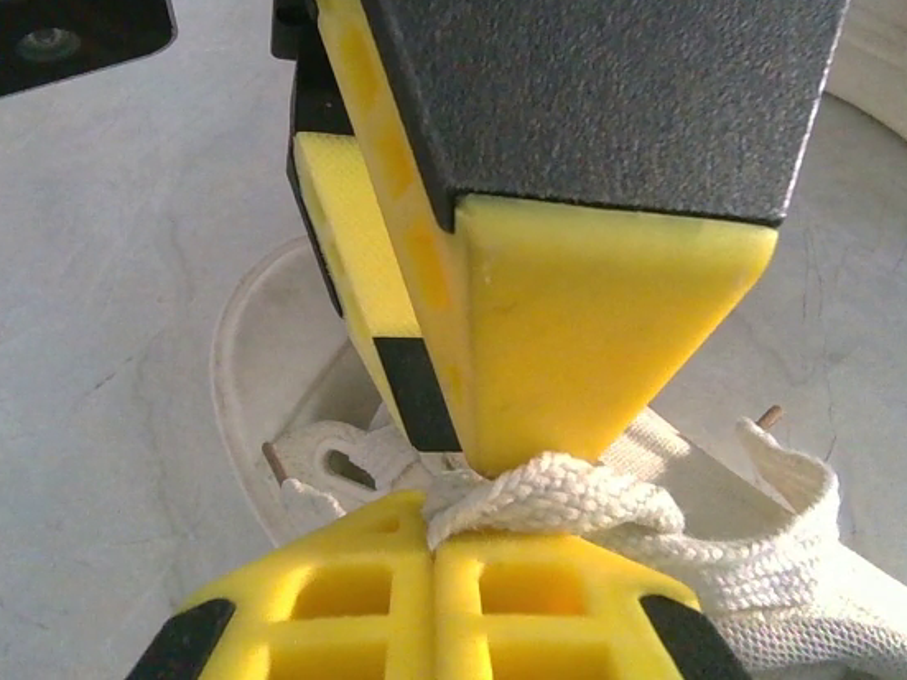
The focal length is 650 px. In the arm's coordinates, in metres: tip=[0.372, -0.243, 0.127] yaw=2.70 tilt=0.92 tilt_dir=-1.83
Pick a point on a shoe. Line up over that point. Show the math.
Shoe: pixel (897, 69)
Spot straight below the gripper: (517, 563)
Error right in the picture ≈ 0.125 m
Error up in the picture ≈ 0.131 m
Picture right, in the arm's axes = (cos(yaw), sin(yaw)) = (cos(2.70), sin(2.70)) = (-0.904, 0.427)
Picture up, in the arm's axes = (-sin(yaw), cos(yaw)) = (-0.427, -0.904)
Move = error right · picture right + error up · picture up = 0.125 · (-0.904, 0.427) + 0.131 · (-0.427, -0.904) = (-0.169, -0.065) m
New position = tip + move = (0.372, -0.243) + (-0.169, -0.065) = (0.203, -0.308) m
Length of the move = √((-0.169)² + (-0.065)²) = 0.181 m
Lined up before moving (within 0.02 m)? 0.181 ≥ 0.02, so no
